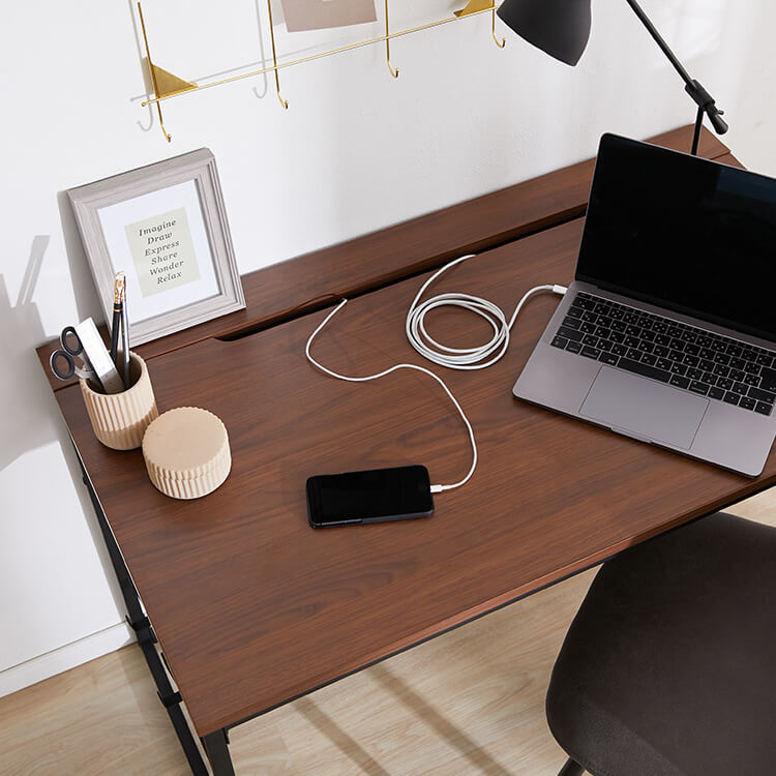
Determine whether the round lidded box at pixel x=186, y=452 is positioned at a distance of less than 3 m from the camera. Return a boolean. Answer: True
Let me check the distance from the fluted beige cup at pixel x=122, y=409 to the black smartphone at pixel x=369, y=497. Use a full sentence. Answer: As the crow flies, the fluted beige cup at pixel x=122, y=409 to the black smartphone at pixel x=369, y=497 is 0.3 m.
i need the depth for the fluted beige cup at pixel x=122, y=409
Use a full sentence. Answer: The camera is separated from the fluted beige cup at pixel x=122, y=409 by 1.5 m.
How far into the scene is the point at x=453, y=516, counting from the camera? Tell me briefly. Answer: The point at x=453, y=516 sits 1.5 m from the camera.
